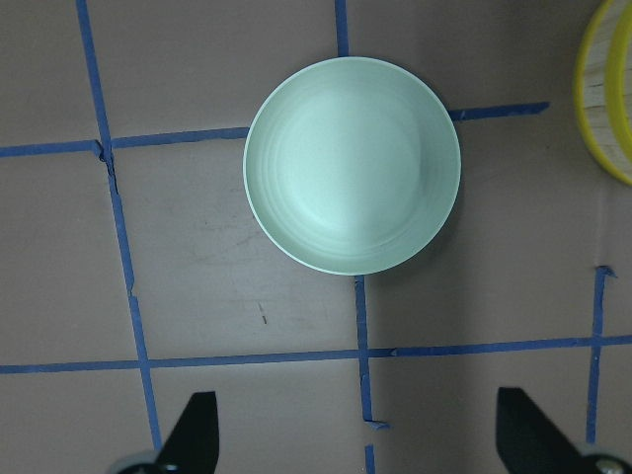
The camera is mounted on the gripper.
Query: Judging by depth only, is the point at column 212, row 270 nearer to the viewer than the point at column 553, row 449? Answer yes or no.
Result: No.
Query: Judging by depth only, is the point at column 251, row 386 nearer to the viewer than the point at column 404, row 157? Answer yes or no.
Result: No.
Query: Where along the depth axis is the point at column 124, row 291, counting from the camera? [cm] Reply in plain English.
Result: 48.1 centimeters from the camera.
Query: What depth would a depth sensor at the camera report for the point at column 161, row 95? [cm] Reply in plain English.
Result: About 43.5 centimeters.
Query: I want to know how far the point at column 574, row 63 is from the camera. [cm] Reply in plain English.
Result: Looks like 41.2 centimeters.
Query: The point at column 124, row 291 and the point at column 553, row 449: distance? [cm] Reply in plain English.
Result: Just about 45.2 centimeters.
